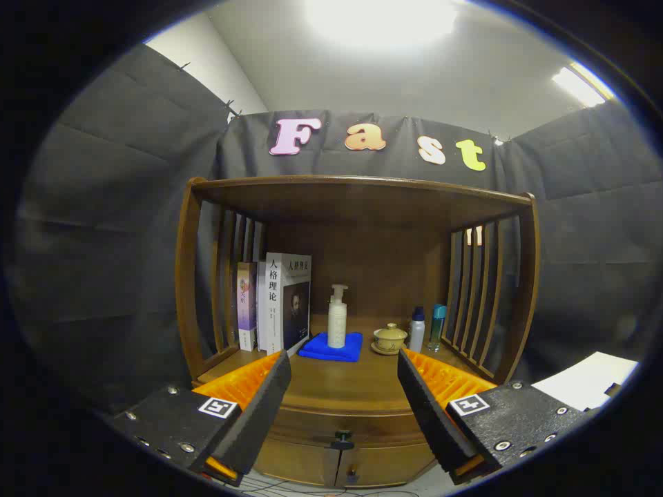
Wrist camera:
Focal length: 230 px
Q: distance between the pump bottle at (337, 317) and the spot at (378, 139)? In meters, please. No need to be exact.
1.18 m.

The lidded cup at (390, 338) vs the countertop at (341, 384), which is nearer the lens?
The countertop.

How far away from the viewer does the blue cloth at (313, 349) sit? In meters, please. No need to be exact.
0.46 m.

So how far away from us is the pump bottle at (337, 317) in this picture? In meters, please. No need to be exact.
0.50 m.

